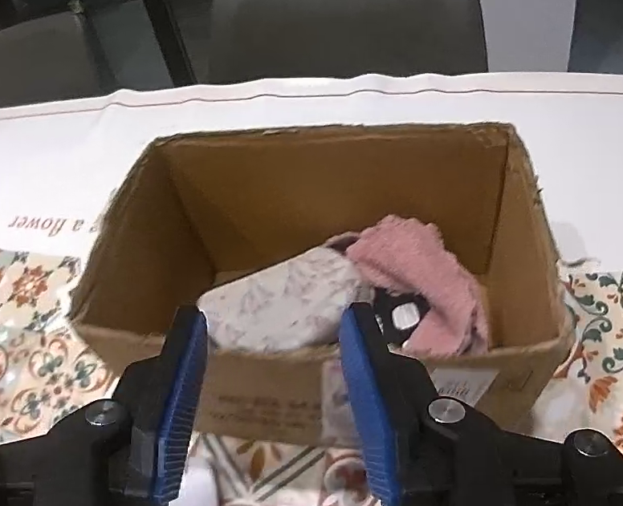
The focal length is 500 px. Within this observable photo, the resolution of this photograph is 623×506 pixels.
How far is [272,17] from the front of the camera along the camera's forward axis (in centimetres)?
59.4

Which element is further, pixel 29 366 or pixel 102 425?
pixel 29 366

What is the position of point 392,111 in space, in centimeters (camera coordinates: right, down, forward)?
(9.2, -15.7, 53.4)

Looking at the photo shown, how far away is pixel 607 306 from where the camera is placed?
13.56 inches

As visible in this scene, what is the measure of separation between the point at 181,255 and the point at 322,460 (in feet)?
0.581

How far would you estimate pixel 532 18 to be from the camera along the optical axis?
1.237 metres

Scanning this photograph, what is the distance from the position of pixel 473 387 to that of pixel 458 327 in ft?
0.222

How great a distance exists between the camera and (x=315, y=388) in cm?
22.3

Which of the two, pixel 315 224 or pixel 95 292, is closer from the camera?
pixel 95 292

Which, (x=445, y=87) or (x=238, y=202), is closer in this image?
(x=238, y=202)

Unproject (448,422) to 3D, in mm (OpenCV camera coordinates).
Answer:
(25, 31, 85)

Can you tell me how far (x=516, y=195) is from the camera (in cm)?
26.4

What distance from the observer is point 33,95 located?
0.705 metres

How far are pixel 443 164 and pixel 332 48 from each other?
0.370m

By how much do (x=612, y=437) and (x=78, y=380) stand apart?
0.413 meters

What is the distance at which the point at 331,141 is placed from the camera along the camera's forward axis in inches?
11.47

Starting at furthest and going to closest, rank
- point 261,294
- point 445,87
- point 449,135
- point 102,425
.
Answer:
point 445,87 > point 261,294 > point 449,135 > point 102,425

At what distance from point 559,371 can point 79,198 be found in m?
0.512

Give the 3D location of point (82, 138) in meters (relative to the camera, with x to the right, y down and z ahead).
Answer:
(-0.307, -0.149, 0.601)

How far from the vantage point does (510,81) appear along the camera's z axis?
0.539m

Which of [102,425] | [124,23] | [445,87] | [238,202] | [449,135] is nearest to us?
[102,425]

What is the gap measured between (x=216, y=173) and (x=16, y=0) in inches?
73.18

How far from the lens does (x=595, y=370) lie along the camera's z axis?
1.039 ft
